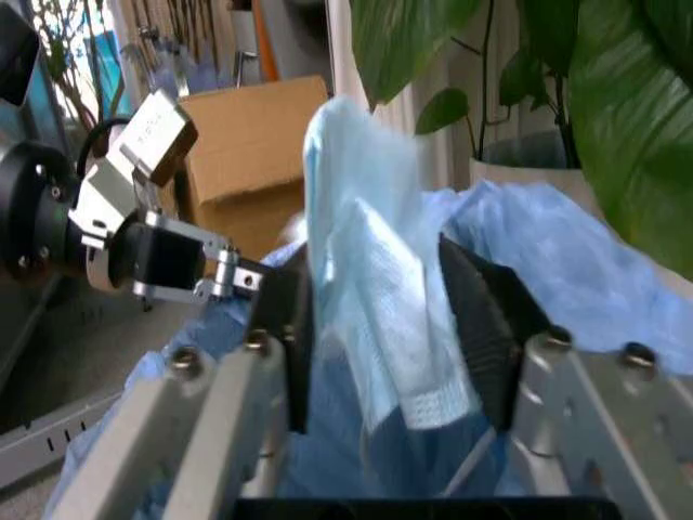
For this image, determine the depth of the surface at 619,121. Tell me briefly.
0.268 m or so.
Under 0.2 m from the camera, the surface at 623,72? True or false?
false
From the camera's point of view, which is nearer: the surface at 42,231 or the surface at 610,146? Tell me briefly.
Closer: the surface at 42,231
